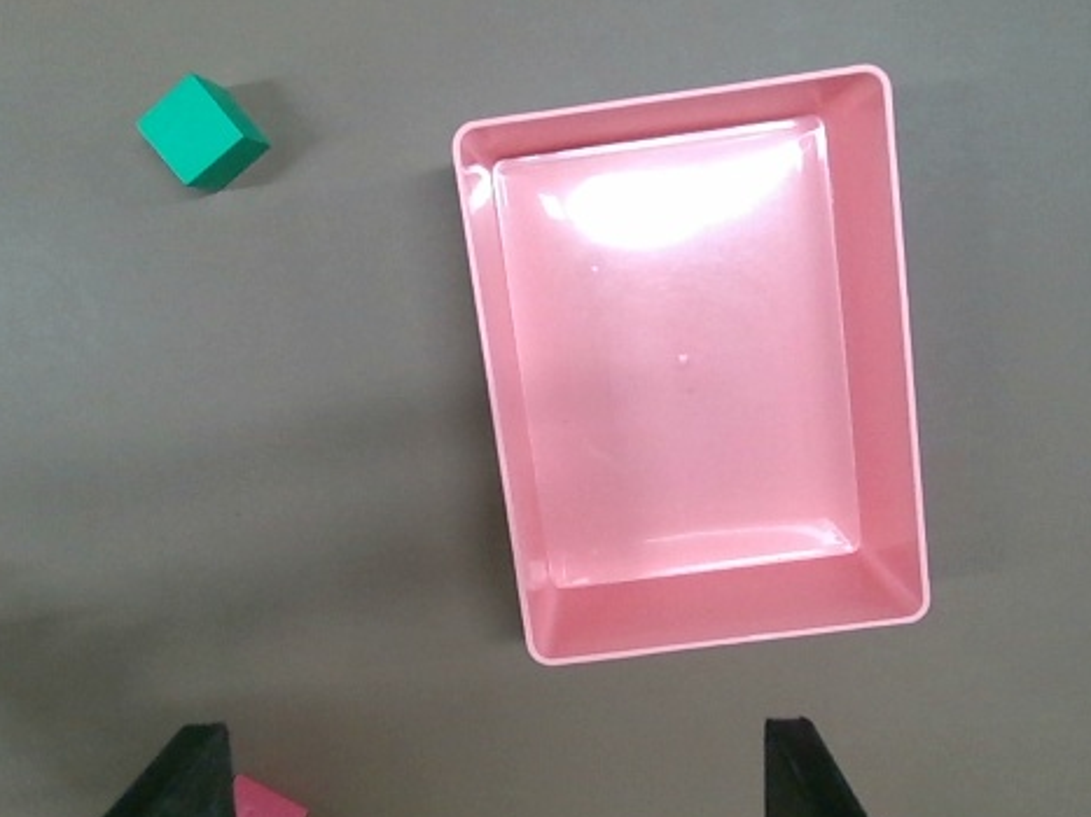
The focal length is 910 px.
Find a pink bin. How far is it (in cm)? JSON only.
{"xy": [690, 278], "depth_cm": 60.2}
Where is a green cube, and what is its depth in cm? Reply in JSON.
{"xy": [204, 134], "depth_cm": 54.8}
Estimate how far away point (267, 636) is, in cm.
65.5
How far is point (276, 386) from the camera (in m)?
0.624
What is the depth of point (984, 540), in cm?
62.6
